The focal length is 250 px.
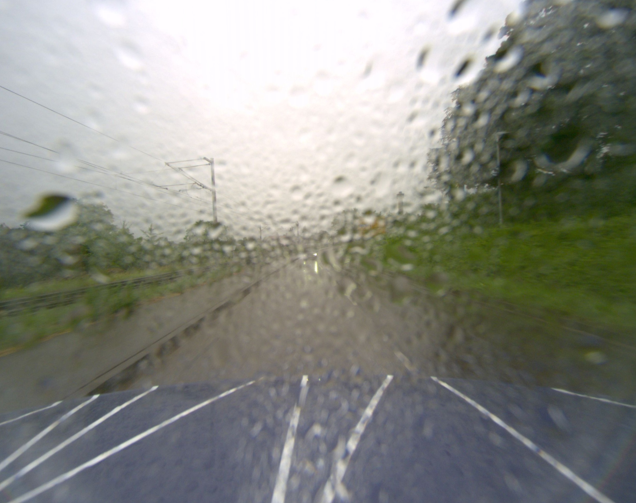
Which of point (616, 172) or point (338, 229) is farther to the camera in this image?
point (338, 229)

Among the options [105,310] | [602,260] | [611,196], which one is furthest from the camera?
[611,196]

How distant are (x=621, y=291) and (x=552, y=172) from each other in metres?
15.7

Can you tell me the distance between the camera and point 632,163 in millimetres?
11257

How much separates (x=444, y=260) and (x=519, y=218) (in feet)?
30.5

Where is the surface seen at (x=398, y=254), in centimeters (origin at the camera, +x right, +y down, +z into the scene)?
(522, 16, 1665)

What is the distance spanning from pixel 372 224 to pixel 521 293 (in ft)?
76.1

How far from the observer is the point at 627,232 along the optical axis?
6.65 m

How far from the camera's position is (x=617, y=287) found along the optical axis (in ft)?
16.4

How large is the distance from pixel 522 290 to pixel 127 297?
390 inches

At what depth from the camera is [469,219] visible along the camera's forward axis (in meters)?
20.6

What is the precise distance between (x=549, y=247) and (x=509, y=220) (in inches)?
404

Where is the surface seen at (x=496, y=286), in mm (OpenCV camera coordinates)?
(5235, 1035, 7690)

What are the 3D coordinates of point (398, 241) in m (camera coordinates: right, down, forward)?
(6.22, -0.79, 19.90)

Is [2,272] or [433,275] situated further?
[2,272]

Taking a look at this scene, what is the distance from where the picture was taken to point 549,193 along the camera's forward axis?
16314 millimetres

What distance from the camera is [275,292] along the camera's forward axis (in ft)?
30.7

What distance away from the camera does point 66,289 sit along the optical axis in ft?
44.0

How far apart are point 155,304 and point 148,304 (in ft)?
0.51

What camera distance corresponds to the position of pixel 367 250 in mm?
26103

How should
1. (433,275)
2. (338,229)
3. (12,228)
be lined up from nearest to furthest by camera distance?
(433,275)
(12,228)
(338,229)

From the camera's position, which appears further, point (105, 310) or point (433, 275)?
point (433, 275)

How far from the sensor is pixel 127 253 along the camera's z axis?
3150 centimetres
